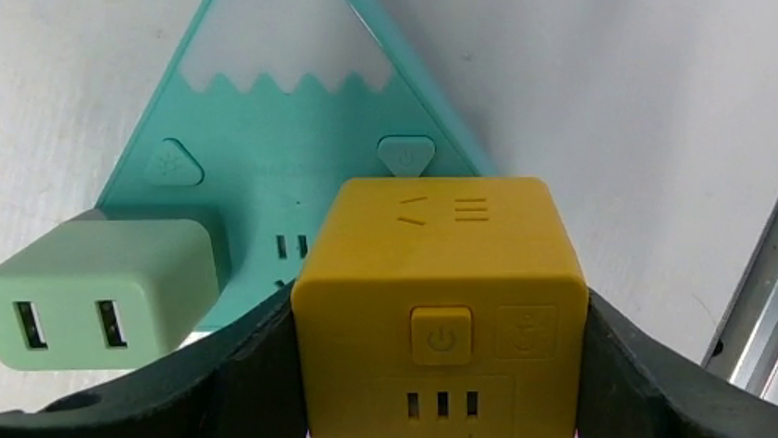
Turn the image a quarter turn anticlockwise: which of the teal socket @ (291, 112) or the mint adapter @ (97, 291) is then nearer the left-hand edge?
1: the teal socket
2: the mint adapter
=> 1
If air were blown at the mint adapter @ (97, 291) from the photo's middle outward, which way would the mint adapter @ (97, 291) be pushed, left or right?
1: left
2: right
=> 1
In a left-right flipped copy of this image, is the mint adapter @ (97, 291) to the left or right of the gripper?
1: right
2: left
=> 1
